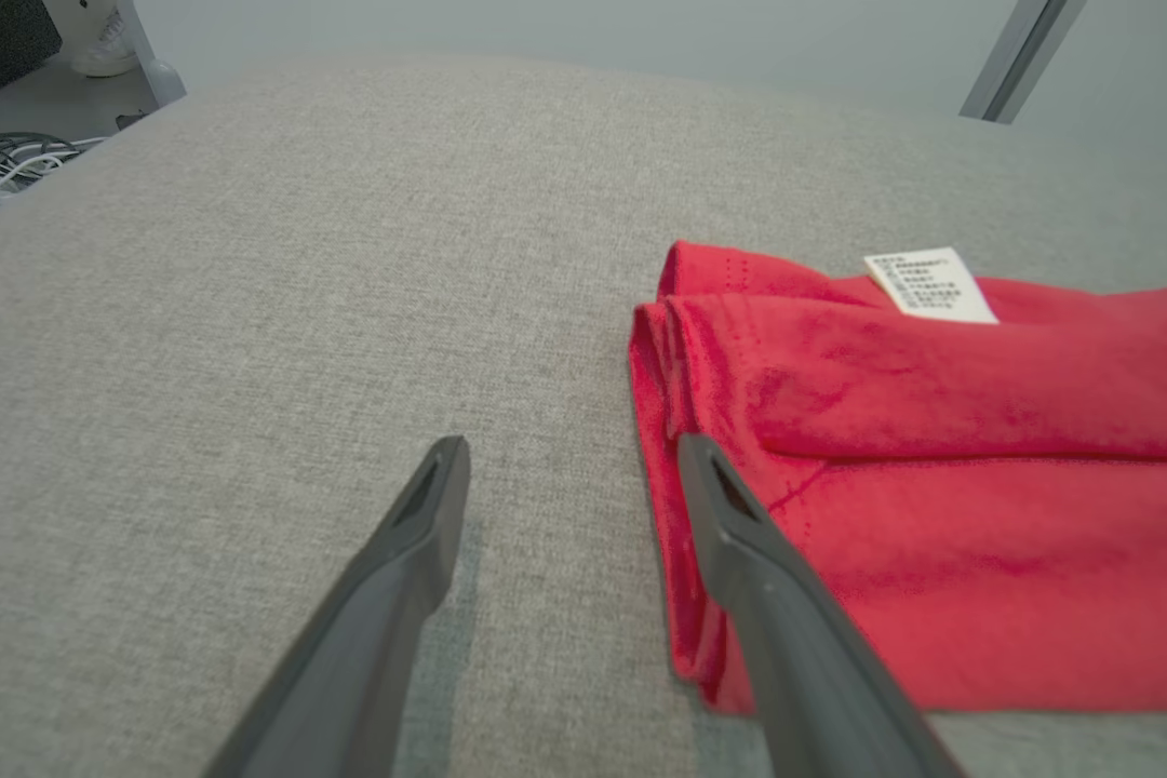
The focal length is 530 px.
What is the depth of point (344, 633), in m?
0.07
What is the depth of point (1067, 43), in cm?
51.7
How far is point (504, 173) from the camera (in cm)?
21.5
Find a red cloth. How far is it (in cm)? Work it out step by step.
Location: (1013, 473)
Edge pixels: (954, 323), (954, 708)
Span in the image = 708 − 323 = 385 px
Physical span ≈ 8.6 cm
Distance from the camera = focal length × physical span / span in the image = 530 × 8.6 / 385 = 11.8 cm
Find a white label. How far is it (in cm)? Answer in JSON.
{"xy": [926, 279], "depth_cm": 14.3}
